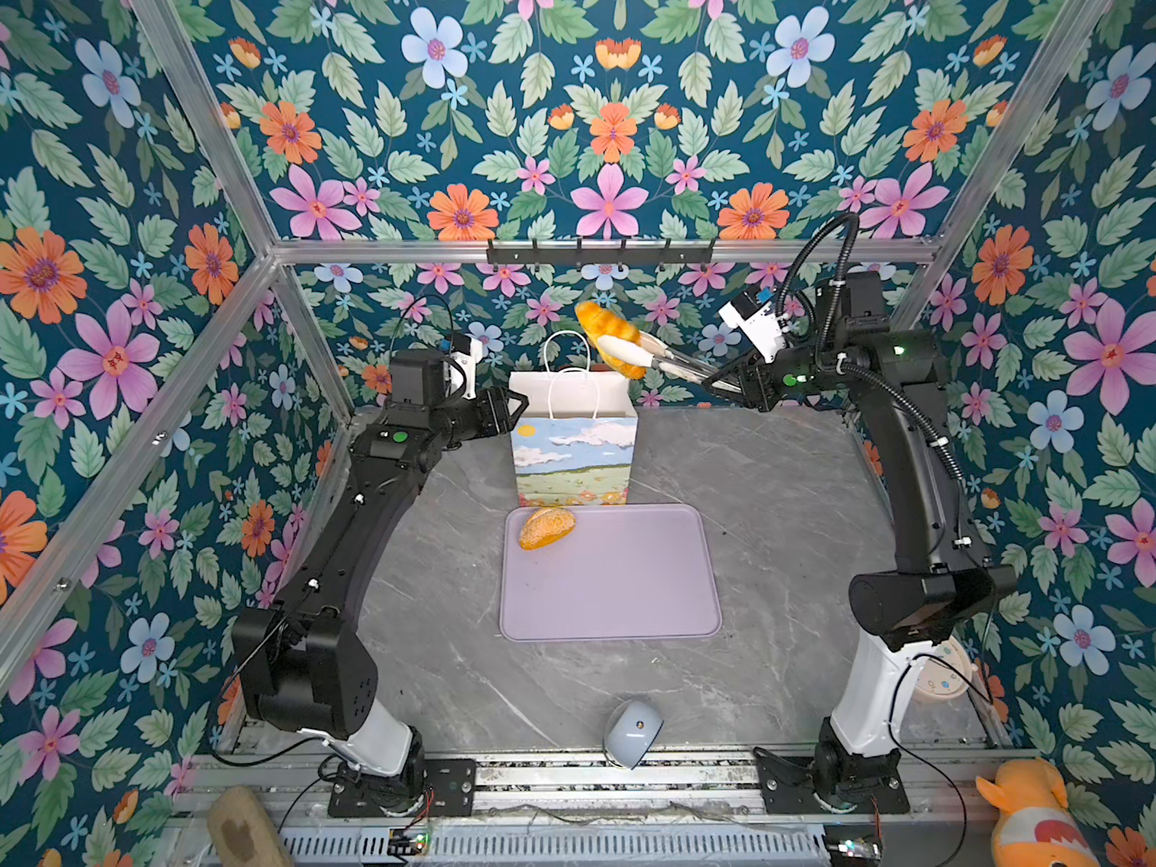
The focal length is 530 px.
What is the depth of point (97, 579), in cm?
64.2
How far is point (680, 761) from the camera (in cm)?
79.1
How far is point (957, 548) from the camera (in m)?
0.482
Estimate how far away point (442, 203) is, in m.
0.896
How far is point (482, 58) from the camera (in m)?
0.733
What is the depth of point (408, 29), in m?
0.708
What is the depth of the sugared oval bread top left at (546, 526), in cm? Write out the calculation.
Endpoints: (519, 540), (573, 513)
Actual size: about 11.4 cm
Size in the image = sqrt((573 - 519)^2 + (540 - 513)^2) = 60 px
Depth = focal length * actual size / size in the image = 530 * 11.4 / 60 = 100.7 cm
